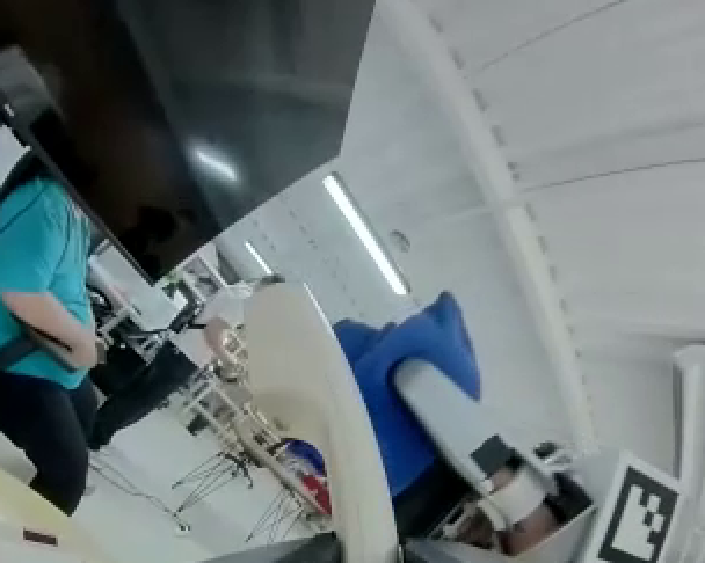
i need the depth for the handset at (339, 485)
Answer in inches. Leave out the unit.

3.6

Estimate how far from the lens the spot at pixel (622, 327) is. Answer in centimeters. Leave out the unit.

198.4

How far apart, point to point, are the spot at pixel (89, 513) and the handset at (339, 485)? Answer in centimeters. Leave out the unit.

214.4

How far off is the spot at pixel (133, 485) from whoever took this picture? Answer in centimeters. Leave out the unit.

185.8

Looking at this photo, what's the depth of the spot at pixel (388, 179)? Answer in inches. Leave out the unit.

118.3

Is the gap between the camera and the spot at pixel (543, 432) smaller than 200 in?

Yes

